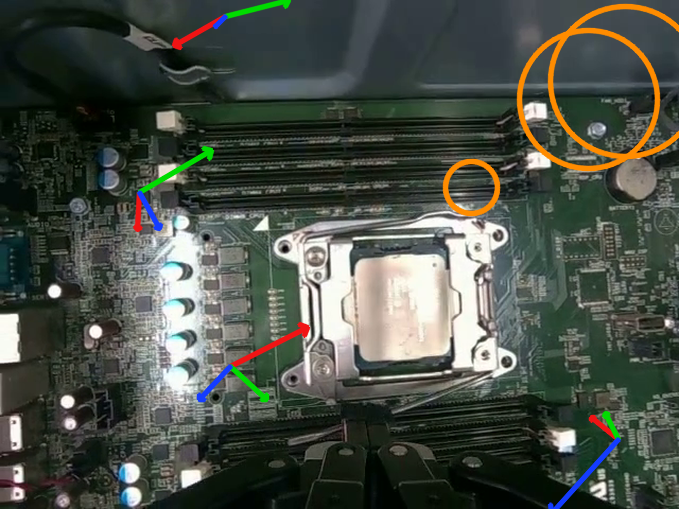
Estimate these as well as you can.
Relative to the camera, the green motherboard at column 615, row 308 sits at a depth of 7.7 inches.
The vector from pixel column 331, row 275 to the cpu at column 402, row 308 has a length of 1.3 inches.
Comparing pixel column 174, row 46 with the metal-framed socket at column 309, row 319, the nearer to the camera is pixel column 174, row 46.
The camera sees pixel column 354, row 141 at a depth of 7.2 inches.
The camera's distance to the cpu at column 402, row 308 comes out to 6.9 inches.
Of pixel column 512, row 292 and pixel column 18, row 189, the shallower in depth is pixel column 18, row 189.
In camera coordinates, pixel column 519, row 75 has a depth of 7.0 inches.
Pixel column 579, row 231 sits 7.6 inches from the camera.
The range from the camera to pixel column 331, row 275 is 6.9 inches.
